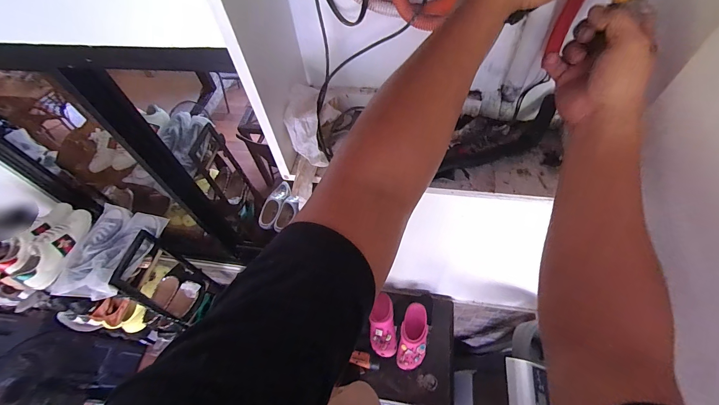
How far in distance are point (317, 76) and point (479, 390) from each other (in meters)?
1.783

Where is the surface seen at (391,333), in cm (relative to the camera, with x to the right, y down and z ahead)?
(13.2, 53.5, 128.5)

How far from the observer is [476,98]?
0.575 m

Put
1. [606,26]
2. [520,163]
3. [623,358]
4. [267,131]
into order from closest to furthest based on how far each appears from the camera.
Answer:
1. [623,358]
2. [606,26]
3. [267,131]
4. [520,163]

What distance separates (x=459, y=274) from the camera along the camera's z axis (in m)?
1.361

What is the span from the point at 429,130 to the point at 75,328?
1.865 meters

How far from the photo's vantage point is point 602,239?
0.297 metres

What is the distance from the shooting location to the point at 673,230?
315 mm

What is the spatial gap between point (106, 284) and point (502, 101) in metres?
1.247

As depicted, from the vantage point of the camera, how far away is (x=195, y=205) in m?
1.578

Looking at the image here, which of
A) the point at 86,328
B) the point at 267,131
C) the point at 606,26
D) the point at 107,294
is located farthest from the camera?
the point at 86,328

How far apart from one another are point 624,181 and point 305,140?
1.357 feet

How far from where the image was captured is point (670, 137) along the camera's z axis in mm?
318

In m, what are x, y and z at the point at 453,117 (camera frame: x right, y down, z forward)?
(0.089, -0.081, 0.301)

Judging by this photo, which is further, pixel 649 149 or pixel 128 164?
pixel 128 164

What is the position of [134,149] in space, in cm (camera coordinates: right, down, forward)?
(-71.5, -17.0, 100.3)

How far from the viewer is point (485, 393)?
5.420ft

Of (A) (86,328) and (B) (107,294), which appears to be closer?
(B) (107,294)

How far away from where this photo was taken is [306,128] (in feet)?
1.698

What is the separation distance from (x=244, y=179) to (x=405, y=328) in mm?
1147

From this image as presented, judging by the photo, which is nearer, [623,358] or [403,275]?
[623,358]

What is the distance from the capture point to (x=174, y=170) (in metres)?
1.195

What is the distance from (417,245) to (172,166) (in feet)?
3.244
